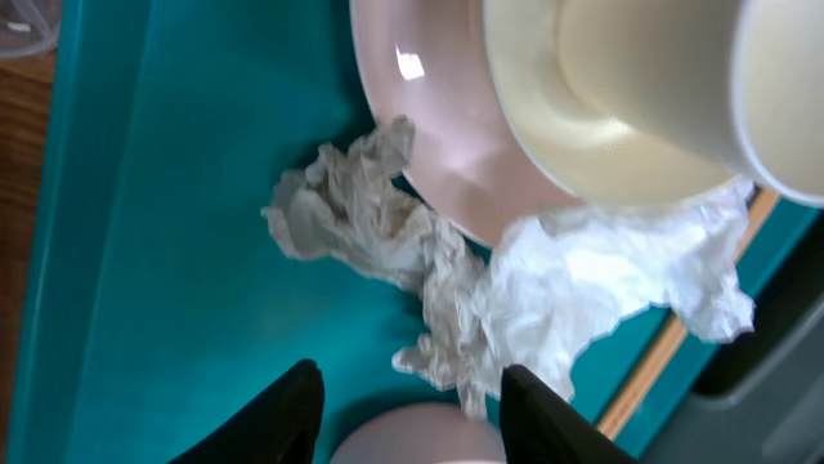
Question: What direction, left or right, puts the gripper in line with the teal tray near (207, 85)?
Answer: left

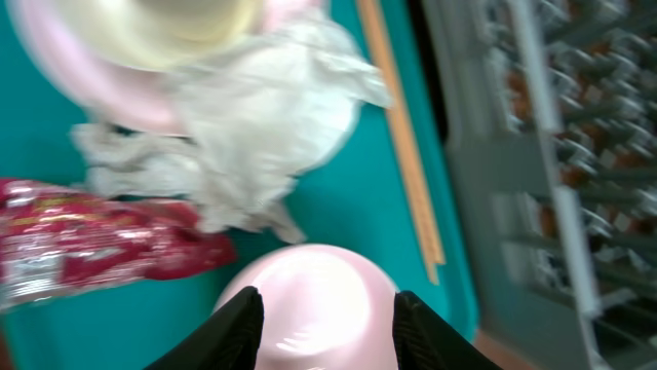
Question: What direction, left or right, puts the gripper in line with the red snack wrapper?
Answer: left

